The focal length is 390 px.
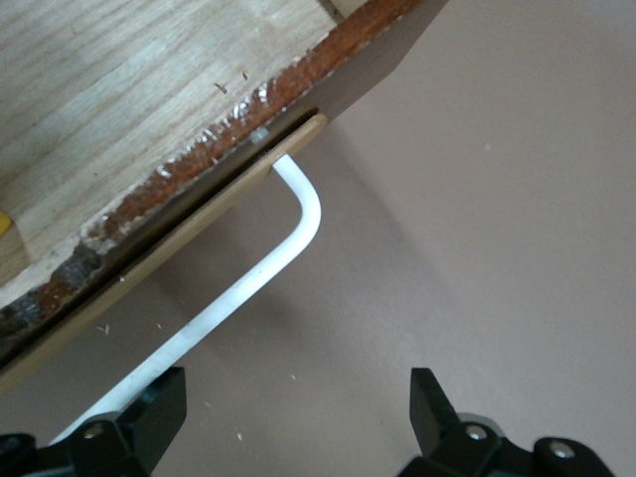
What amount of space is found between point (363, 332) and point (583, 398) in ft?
0.629

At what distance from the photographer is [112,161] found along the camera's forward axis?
209 millimetres

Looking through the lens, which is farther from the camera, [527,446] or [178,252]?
[527,446]

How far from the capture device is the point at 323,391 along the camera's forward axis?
0.924ft

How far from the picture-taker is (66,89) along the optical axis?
0.208 m

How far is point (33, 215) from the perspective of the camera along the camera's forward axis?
0.684ft

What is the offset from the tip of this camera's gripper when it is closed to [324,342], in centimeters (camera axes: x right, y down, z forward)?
(1.3, 1.1, 12.0)

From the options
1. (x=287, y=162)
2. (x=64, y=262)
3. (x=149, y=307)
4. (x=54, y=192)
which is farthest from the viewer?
(x=149, y=307)

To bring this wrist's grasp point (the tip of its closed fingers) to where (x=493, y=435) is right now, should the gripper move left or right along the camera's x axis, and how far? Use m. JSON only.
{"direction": "right", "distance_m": 0.057}

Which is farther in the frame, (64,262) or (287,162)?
(287,162)

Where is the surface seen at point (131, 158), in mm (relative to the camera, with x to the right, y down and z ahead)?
(-103, -46, 209)

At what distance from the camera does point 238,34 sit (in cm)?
21.0

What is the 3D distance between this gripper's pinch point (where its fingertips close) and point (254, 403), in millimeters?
128

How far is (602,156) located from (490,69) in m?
0.123

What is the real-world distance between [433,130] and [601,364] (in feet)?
0.774

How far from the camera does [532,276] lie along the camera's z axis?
31.0cm

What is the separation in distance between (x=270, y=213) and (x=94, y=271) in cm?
19.0

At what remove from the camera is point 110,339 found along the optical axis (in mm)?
265

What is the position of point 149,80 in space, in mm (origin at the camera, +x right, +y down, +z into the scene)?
(-94, -89, 209)

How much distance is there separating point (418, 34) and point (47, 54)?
19.5 centimetres

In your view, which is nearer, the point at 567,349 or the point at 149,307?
the point at 149,307

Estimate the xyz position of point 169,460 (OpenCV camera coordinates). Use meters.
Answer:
(-0.105, 0.151, 0.264)

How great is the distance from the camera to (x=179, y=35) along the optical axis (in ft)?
0.688

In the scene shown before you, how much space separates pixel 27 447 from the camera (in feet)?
0.327

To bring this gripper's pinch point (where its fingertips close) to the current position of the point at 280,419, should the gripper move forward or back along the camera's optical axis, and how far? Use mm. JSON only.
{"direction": "forward", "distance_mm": 112}

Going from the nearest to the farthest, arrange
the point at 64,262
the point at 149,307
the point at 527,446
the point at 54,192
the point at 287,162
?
the point at 64,262 → the point at 287,162 → the point at 54,192 → the point at 149,307 → the point at 527,446

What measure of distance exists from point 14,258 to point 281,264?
0.175 m
